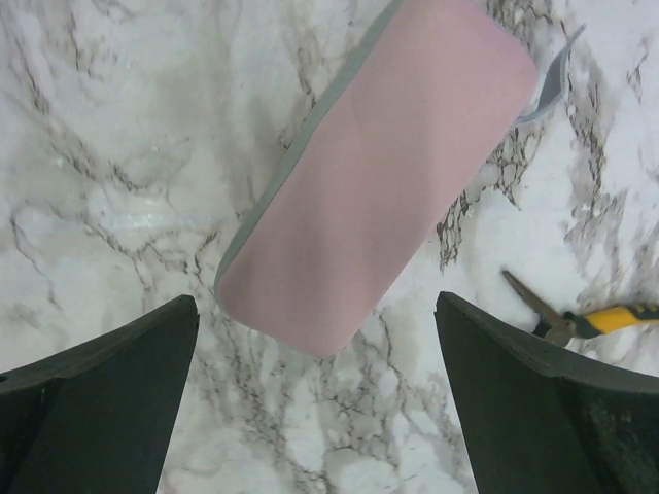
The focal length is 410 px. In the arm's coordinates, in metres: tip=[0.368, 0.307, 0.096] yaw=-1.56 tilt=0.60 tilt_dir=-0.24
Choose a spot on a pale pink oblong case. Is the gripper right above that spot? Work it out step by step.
Pale pink oblong case: at (376, 175)
Spot straight below the gripper: (307, 276)
Error right in the image ≈ 0.029 m
Error up in the image ≈ 0.042 m
Image right, in the arm's axes = (cos(yaw), sin(yaw)) = (cos(-1.56), sin(-1.56)) = (0.011, -1.000)
Image up, in the arm's axes = (-sin(yaw), cos(yaw)) = (1.000, 0.011)
Move = error right × image right + error up × image up = 0.029 × (0.011, -1.000) + 0.042 × (1.000, 0.011) = (0.042, -0.029) m
New position = tip + move = (0.368, 0.307) + (0.042, -0.029) = (0.410, 0.278) m
Distance to move = √(0.042² + (-0.029)²) = 0.051 m
Lined up (within 0.02 m)? 0.051 ≥ 0.02, so no
